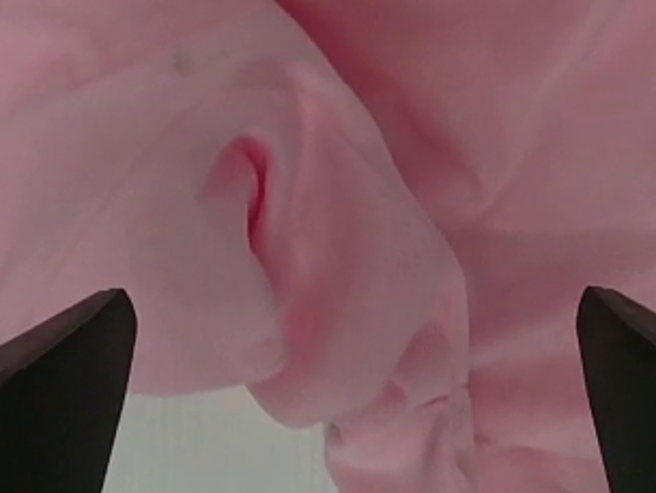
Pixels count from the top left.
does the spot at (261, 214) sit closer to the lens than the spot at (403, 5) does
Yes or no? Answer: yes
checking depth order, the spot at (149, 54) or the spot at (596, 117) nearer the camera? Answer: the spot at (149, 54)
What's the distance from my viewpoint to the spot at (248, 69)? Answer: ~0.191 metres
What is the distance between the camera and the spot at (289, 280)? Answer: ~0.211 metres
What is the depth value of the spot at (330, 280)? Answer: ~0.210 metres
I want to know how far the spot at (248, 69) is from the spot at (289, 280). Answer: ~0.053 metres
